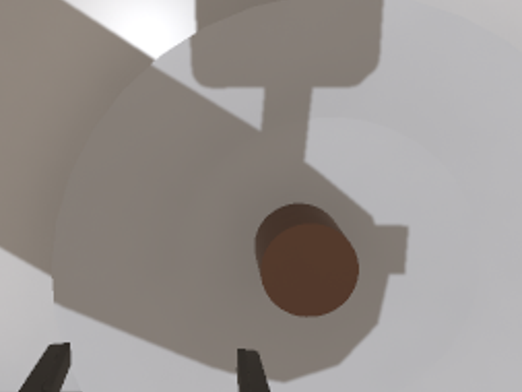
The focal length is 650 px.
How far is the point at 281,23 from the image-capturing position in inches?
8.94

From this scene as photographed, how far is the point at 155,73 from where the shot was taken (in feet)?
0.740

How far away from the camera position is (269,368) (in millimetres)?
273

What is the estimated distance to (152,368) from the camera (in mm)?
261

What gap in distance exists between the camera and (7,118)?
24.3cm

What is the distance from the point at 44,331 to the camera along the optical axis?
265 millimetres

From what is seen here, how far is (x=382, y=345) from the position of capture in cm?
27.4

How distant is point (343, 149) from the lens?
254mm
